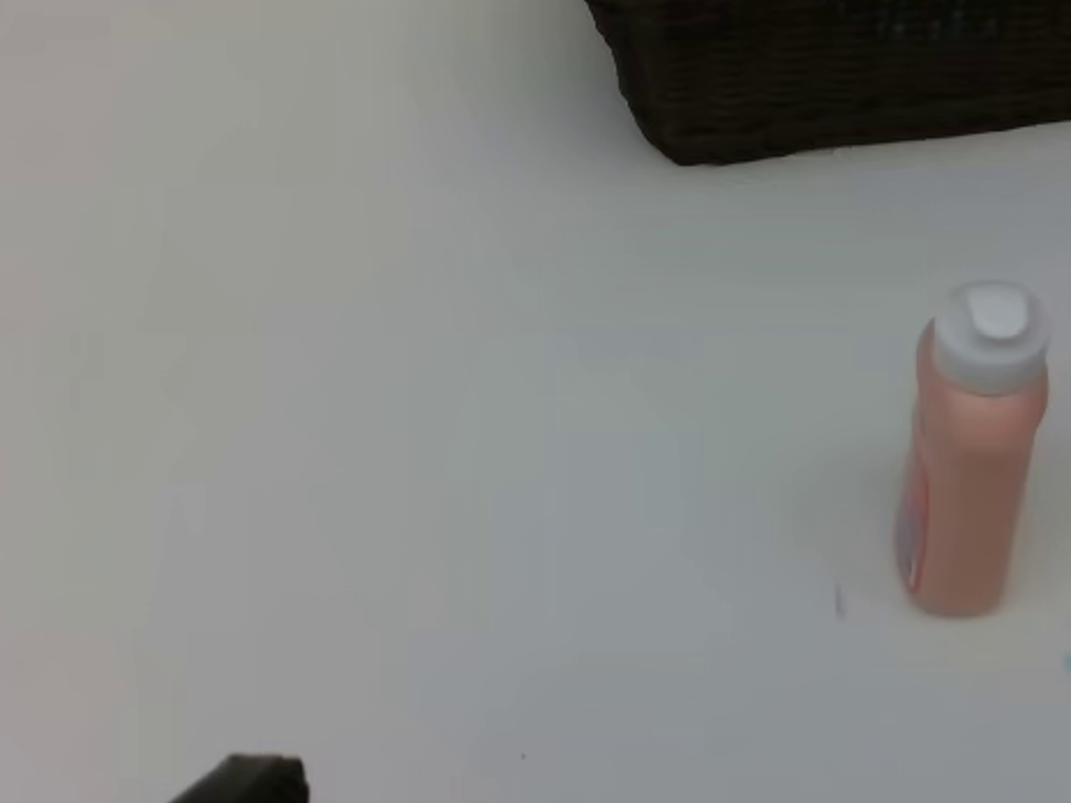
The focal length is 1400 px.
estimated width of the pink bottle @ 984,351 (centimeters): 3
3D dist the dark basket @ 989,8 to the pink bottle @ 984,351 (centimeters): 22
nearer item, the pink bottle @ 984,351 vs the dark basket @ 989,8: pink bottle
